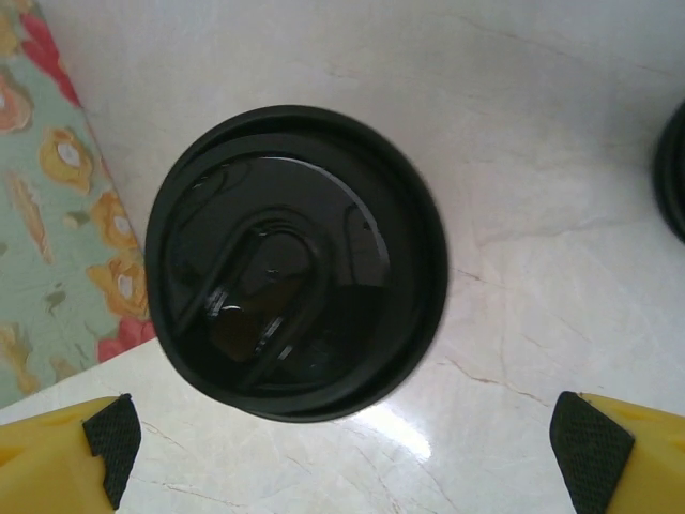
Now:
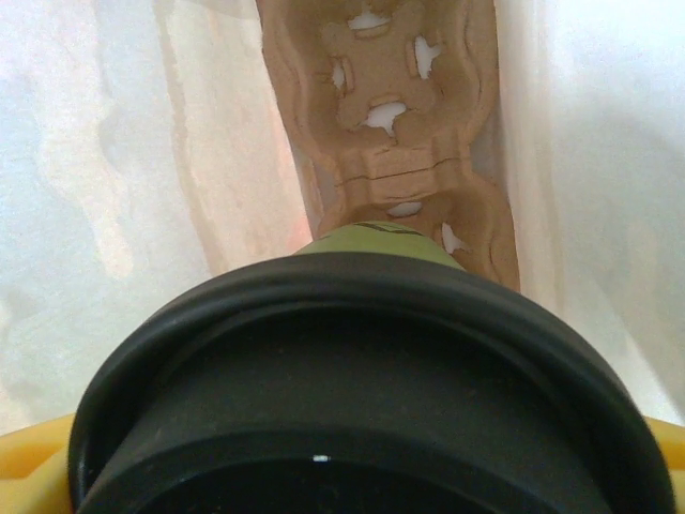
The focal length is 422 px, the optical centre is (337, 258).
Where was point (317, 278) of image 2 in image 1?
moved
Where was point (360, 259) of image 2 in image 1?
moved
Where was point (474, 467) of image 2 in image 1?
on the gripper
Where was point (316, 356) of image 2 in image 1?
on the gripper
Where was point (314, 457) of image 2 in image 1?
moved
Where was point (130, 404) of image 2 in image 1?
on the gripper
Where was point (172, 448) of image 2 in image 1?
on the gripper
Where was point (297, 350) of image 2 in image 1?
on the gripper
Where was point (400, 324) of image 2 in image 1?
moved
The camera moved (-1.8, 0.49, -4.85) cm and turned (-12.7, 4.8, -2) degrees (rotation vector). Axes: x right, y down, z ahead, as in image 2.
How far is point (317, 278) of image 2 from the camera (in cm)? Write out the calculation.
Match in image 1: it moved, so can't triangulate
Depth ~ 5.7 cm
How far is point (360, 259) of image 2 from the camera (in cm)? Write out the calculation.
Match in image 1: it moved, so can't triangulate
Depth ~ 6.2 cm
